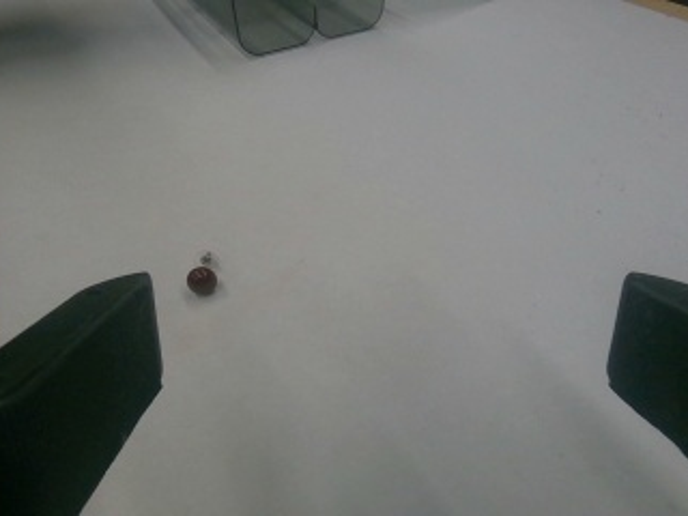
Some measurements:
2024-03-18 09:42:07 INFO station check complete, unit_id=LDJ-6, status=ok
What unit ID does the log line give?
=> The unit ID in the log line is LDJ-6.
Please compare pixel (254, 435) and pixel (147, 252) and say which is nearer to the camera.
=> Pixel (254, 435)
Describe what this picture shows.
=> A small dark reddish-brown round object with a tiny greyish bit beside it sits on a pale surface between two dark gripper fingers, with a greenish see-through object at the top edge.
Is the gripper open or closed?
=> The gripper is open, with its two fingers wide apart.
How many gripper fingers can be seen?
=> Two fingers
